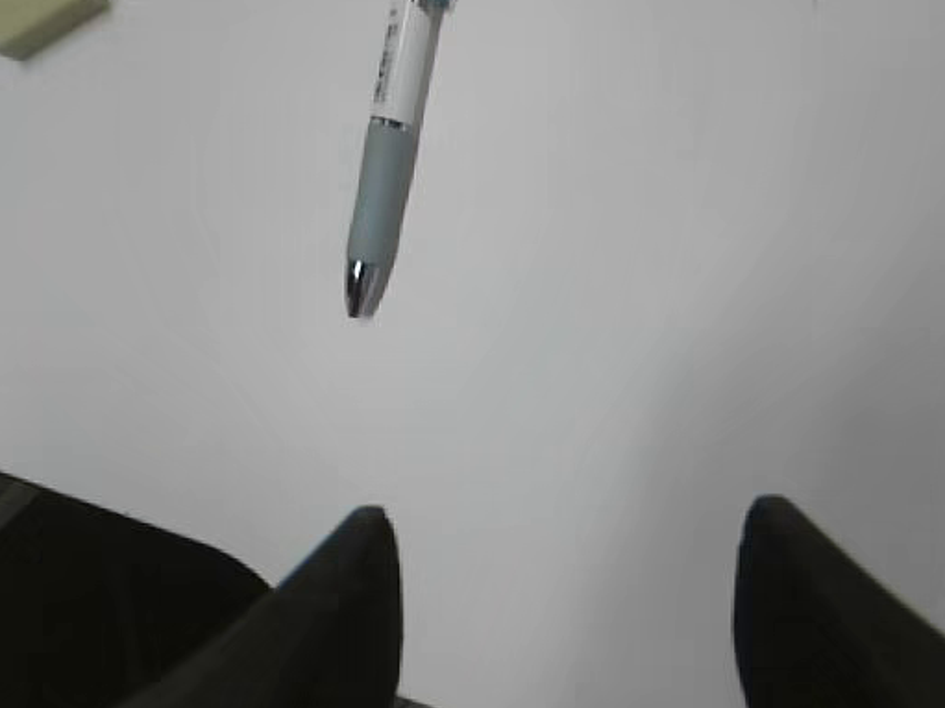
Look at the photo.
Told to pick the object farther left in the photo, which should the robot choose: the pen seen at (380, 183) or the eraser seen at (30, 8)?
The eraser.
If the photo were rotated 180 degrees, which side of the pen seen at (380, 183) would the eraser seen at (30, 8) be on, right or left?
Right.
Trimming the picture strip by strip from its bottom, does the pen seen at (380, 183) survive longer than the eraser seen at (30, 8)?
No.
